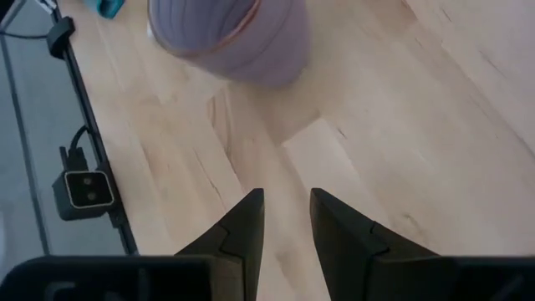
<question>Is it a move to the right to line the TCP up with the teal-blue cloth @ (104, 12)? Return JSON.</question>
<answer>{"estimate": false}</answer>
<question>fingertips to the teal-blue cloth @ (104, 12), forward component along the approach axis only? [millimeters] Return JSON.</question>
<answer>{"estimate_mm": 287}</answer>
